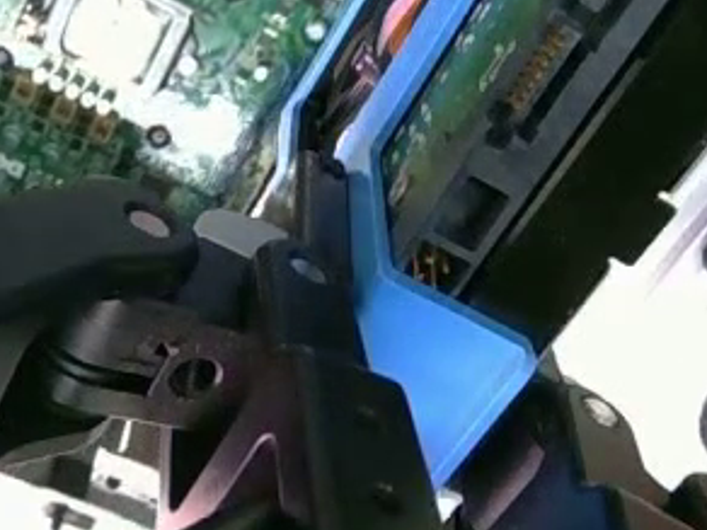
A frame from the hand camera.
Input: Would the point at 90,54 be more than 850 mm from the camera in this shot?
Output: No.
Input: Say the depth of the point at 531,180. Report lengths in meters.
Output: 0.12 m from the camera.
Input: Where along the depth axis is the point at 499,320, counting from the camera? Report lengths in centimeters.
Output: 13 cm, roughly.
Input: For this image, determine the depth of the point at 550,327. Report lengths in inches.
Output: It's about 5 in away.
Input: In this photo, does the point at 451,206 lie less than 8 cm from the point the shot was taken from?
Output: No.
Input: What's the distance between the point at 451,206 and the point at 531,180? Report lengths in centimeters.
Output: Straight line: 1 cm.
